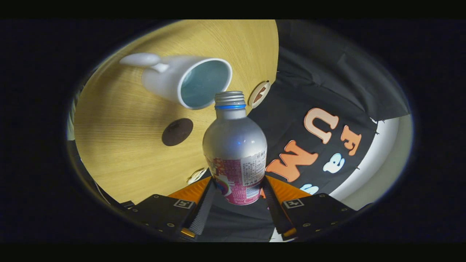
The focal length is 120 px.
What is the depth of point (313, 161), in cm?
72.5
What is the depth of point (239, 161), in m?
0.101
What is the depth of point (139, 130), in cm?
17.1
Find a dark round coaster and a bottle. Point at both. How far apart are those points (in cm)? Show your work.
Dark round coaster: pixel (177, 131), depth ≈ 28.6 cm
Bottle: pixel (234, 146), depth ≈ 9.8 cm
Offset across the image ≈ 15.6 cm
Depth offset = 28.6 − 9.8 = 18.8 cm
Straight-line distance = √(offset across the image² + depth offset²) = √(15.6² + 18.8²) = 24.4 cm
